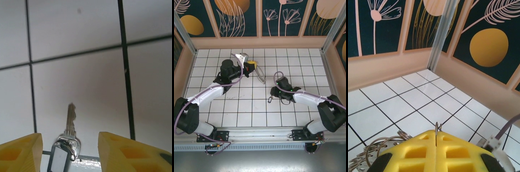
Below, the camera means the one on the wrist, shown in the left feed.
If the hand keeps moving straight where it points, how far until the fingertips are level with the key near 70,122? 43 mm.
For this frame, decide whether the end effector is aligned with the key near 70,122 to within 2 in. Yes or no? Yes.
